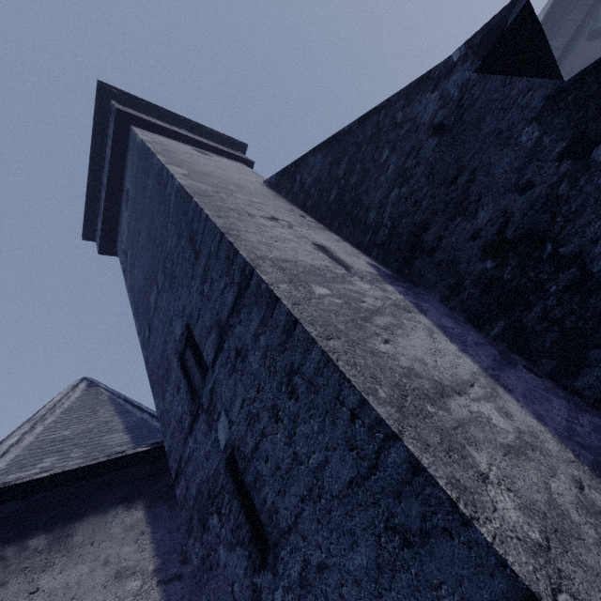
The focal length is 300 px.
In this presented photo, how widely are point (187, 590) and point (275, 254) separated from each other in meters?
4.33

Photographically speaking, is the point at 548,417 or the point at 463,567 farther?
the point at 548,417

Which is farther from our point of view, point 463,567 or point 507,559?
point 463,567

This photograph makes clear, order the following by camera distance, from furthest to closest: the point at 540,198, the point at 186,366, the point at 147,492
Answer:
1. the point at 147,492
2. the point at 186,366
3. the point at 540,198

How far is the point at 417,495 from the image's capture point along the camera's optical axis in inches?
52.5

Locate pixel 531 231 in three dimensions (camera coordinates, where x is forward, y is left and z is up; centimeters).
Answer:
(303, -232, 69)

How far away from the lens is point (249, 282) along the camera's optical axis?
8.39 feet

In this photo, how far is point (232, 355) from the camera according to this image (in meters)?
2.77

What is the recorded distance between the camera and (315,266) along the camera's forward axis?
10.4 ft

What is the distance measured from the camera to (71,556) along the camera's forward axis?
3646mm

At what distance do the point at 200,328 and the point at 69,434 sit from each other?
4075 mm

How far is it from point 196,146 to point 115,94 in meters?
2.39

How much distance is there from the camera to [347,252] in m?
4.27

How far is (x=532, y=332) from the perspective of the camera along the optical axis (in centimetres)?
300

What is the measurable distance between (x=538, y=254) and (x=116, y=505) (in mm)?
6087

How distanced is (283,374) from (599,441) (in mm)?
2284

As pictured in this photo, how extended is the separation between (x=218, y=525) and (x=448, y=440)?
255 cm

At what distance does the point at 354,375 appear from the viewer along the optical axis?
171 centimetres

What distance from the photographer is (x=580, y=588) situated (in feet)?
3.56

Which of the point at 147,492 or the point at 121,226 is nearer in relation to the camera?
the point at 147,492

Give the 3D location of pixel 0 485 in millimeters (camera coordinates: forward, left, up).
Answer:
(3422, 3417, -2112)

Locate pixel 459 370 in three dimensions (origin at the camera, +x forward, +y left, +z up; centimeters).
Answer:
(228, -121, -53)

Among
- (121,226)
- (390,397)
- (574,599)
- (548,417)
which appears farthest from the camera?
(121,226)
